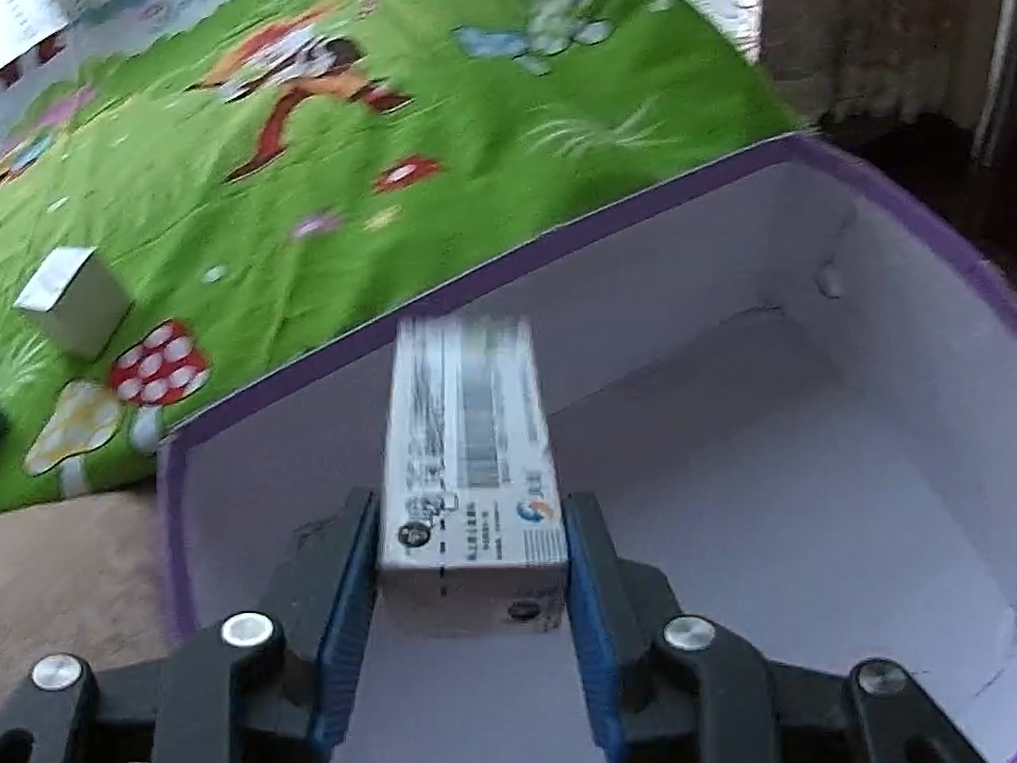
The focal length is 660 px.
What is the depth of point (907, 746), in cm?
5.2
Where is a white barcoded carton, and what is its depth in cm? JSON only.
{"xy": [471, 512], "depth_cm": 10.9}
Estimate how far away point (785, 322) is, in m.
0.33
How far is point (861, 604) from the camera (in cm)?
23.4
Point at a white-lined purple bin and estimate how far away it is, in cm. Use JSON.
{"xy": [814, 411], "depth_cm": 29.5}
